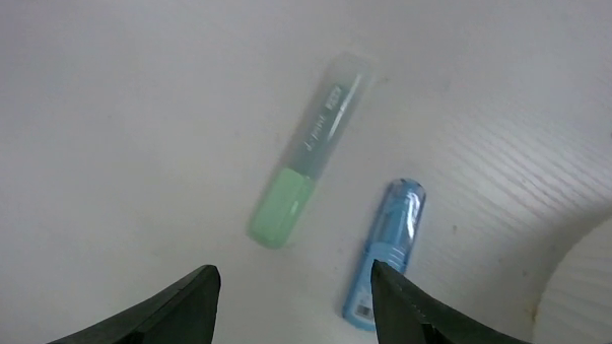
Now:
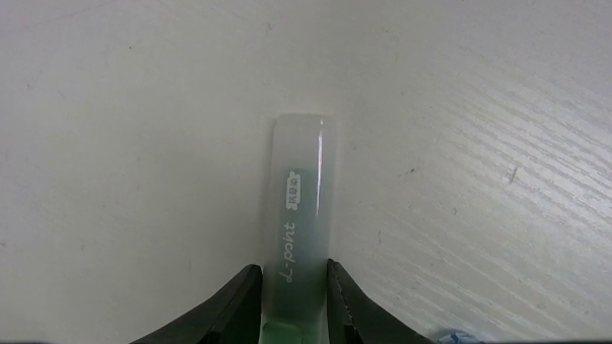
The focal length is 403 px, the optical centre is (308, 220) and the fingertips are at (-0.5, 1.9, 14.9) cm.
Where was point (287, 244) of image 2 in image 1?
[317, 127]
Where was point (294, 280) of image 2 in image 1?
[313, 150]
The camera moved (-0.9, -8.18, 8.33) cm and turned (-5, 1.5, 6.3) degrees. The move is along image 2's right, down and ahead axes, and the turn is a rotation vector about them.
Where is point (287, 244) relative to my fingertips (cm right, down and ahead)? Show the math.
Same point in image 1: (317, 127)
Lens distortion: small
With the camera's turn undone = (317, 127) rotated by (5, -1.5, -6.3) degrees = (294, 89)
Shift in y = 89 - 244 = -155 px
Pixels from centre = 89 - 220 = -131 px
Depth = (focal length * move down - pixels from centre * move ahead) / shift = (403 * (-8.18) - (-131) * 8.33) / (-155) = (-3296.54 - (-1091.23)) / (-155) = -2205.31 / (-155) = 14.2 cm
Right of the camera = (x - centre x) * depth / focal length = (287 - 308) * 14.2 / 403 = -0.7 cm
Down from the camera = (y - centre y) * depth / focal length = (244 - 220) * 14.2 / 403 = 0.8 cm
From the fingertips = (right, down, depth) - fingertips = (-0.7, 0.8, 14.2) - (-0.5, 1.9, 14.9) = (-0.2, -1.1, -0.7) cm
Is that point where the fingertips would close? maybe
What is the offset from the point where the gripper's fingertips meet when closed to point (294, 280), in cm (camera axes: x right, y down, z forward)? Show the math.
Same point in image 1: (313, 150)
Lens distortion: small
With the camera's turn undone = (313, 150) rotated by (5, -1.5, -6.3) degrees = (293, 114)
Shift in y = 114 - 280 = -166 px
Pixels from centre = 114 - 220 = -106 px
Depth = (focal length * move down - pixels from centre * move ahead) / shift = (403 * (-8.18) - (-106) * 8.33) / (-166) = (-3296.54 - (-882.98)) / (-166) = -2413.56 / (-166) = 14.5 cm
Right of the camera = (x - centre x) * depth / focal length = (294 - 308) * 14.5 / 403 = -0.5 cm
Down from the camera = (y - centre y) * depth / focal length = (280 - 220) * 14.5 / 403 = 2.2 cm
From the fingertips = (right, down, depth) - fingertips = (-0.5, 2.2, 14.5) - (-0.5, 1.9, 14.9) = (0.0, 0.3, -0.4) cm
Is that point where the fingertips would close? yes
